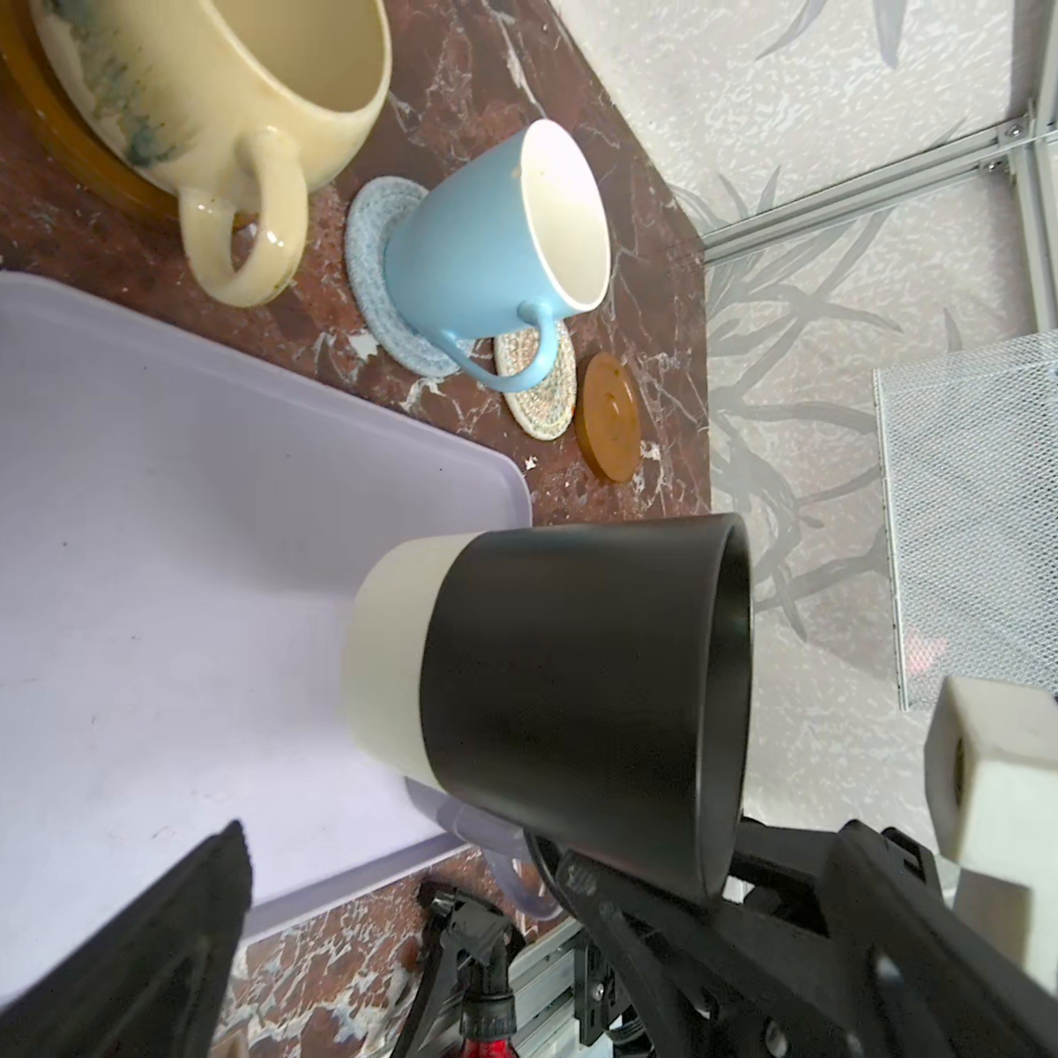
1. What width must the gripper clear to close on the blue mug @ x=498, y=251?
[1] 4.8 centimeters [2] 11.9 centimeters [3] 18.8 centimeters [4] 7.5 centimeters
[2]
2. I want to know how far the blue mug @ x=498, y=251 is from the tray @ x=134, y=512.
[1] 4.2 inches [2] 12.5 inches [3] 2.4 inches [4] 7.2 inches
[4]
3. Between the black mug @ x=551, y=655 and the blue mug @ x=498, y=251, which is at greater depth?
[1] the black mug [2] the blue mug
[2]
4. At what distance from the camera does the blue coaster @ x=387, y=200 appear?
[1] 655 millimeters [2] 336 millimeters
[2]
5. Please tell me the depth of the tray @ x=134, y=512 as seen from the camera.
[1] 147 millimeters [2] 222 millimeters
[2]
